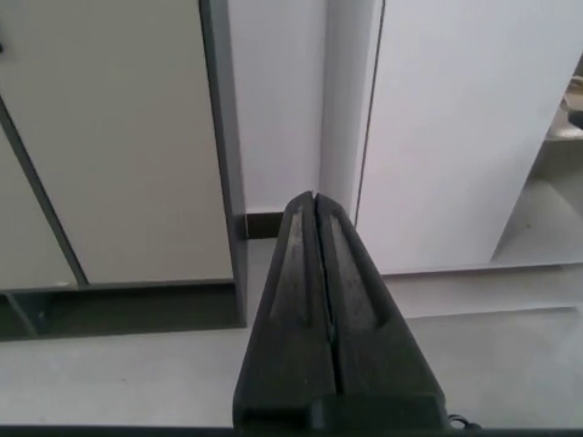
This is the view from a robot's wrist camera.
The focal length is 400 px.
The real-world distance between the pale floor at (137, 376) and point (522, 33) is approximately 29 in.
From the look of it, the pale floor at (137, 376) is 26 in from the camera.
Point (26, 210) lies at roughly 21 in from the camera.
From the look of it, point (333, 143) is 27 in from the camera.
